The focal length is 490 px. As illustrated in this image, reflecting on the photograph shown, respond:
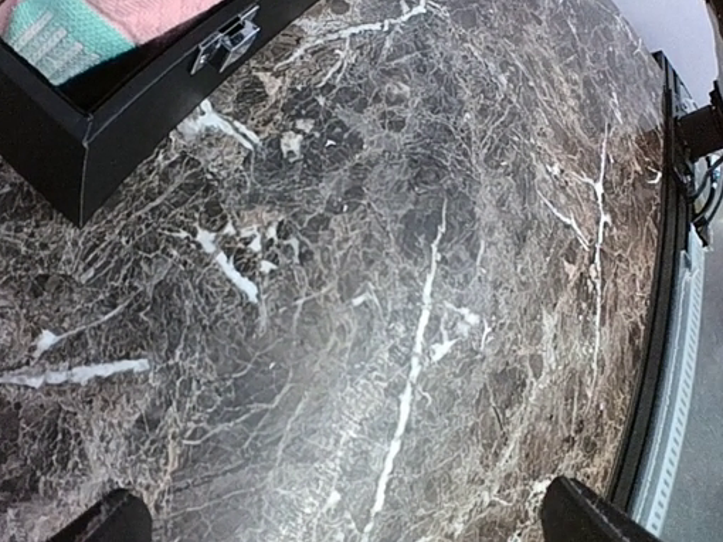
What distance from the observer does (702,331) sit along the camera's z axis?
1.553 ft

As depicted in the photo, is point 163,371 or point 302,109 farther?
point 302,109

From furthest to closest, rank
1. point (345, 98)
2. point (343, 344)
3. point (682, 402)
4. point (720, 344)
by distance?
point (720, 344), point (682, 402), point (345, 98), point (343, 344)

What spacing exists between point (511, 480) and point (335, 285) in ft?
0.525

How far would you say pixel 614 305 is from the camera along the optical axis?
365 mm

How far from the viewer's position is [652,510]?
1.143ft

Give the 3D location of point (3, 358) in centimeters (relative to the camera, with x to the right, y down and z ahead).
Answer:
(-13.2, 3.3, 14.4)

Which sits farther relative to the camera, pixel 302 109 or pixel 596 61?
pixel 596 61

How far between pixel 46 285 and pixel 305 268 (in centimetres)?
11.4

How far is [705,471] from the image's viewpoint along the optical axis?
0.429 meters

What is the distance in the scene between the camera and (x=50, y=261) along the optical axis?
16.1cm

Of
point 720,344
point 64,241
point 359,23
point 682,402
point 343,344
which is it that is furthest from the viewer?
point 720,344

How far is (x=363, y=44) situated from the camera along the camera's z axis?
0.898ft

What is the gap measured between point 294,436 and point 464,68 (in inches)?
10.51

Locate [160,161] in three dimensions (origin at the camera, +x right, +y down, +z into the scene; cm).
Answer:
(-8.6, -4.7, 19.4)

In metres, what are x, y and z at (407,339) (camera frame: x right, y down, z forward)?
(0.023, 0.035, 0.244)

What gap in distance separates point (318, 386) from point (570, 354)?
0.644 feet

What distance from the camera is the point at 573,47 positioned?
1.448 ft

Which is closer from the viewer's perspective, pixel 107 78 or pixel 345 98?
pixel 107 78

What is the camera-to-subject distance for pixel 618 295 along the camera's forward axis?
37.1 centimetres

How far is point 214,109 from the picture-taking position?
212 mm

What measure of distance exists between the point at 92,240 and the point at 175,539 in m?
0.124

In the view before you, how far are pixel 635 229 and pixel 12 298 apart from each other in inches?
18.89
